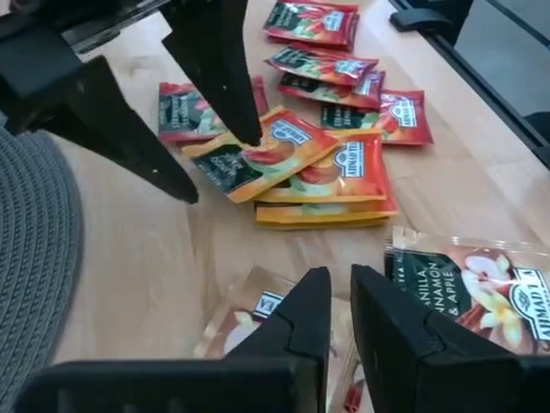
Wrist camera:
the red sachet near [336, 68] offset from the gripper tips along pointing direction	204mm.
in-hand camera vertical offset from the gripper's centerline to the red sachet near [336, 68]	61mm up.
